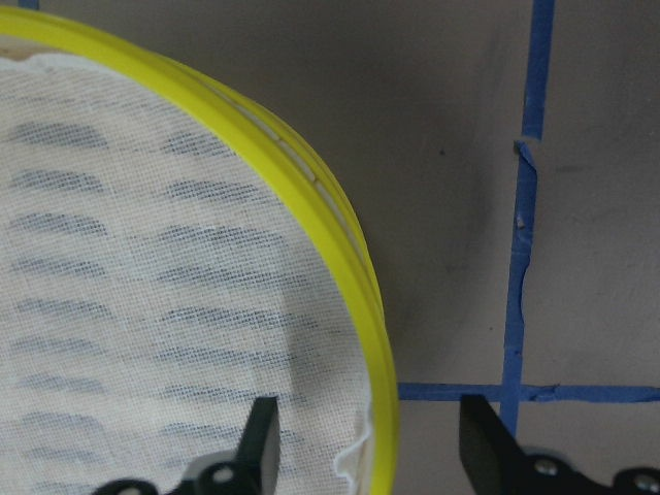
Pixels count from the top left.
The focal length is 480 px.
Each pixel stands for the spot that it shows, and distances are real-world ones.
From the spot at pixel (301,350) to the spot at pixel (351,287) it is 4.8 cm.
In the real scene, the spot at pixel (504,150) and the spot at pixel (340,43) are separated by 9.4 cm, point to point.
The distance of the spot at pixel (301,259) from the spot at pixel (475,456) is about 7.8 cm.
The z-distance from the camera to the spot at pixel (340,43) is 22.7 cm.
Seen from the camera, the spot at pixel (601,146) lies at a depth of 23.3 cm.
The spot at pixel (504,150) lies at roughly 23.5 cm from the camera.
